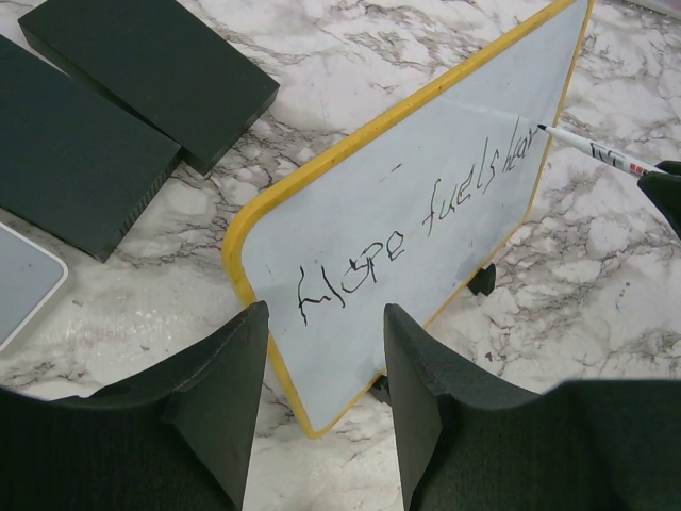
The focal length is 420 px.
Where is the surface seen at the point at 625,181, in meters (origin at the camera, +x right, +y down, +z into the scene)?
(0.358, -0.101, 0.525)

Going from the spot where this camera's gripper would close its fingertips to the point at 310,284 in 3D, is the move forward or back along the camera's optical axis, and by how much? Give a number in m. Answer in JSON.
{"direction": "forward", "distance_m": 0.040}

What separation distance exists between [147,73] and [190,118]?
4.5 cm

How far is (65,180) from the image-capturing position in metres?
0.275

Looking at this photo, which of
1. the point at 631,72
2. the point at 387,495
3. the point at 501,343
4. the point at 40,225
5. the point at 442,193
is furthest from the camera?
the point at 631,72

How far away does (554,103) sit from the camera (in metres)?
0.310

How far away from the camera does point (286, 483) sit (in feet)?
0.980

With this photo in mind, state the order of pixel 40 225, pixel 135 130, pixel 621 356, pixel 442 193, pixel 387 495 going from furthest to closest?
pixel 621 356
pixel 387 495
pixel 135 130
pixel 40 225
pixel 442 193

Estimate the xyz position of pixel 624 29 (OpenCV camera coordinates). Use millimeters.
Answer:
(416, -343, 612)

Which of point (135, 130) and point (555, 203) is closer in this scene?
point (135, 130)

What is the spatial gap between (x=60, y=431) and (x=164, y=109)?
1.024 feet

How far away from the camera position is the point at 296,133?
0.370 m

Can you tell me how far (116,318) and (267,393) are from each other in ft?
0.387

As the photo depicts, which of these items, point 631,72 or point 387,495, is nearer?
point 387,495

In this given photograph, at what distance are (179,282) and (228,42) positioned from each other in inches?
8.70

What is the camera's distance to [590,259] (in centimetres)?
46.7

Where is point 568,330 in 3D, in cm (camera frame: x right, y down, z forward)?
(23.4, 7.2, 43.0)

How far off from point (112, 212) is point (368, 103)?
253 mm

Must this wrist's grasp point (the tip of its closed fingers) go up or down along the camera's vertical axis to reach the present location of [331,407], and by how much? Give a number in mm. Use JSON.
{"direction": "down", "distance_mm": 80}

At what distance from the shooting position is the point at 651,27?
641mm

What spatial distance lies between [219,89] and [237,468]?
0.301 m

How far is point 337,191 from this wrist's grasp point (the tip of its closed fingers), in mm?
52

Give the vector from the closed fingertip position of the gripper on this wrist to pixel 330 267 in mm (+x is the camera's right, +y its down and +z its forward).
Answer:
(0, -16, 46)

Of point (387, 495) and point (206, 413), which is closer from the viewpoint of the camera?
point (206, 413)

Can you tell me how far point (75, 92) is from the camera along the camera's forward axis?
28.9 cm

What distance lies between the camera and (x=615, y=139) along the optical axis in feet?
1.766

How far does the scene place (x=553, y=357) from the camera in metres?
0.415
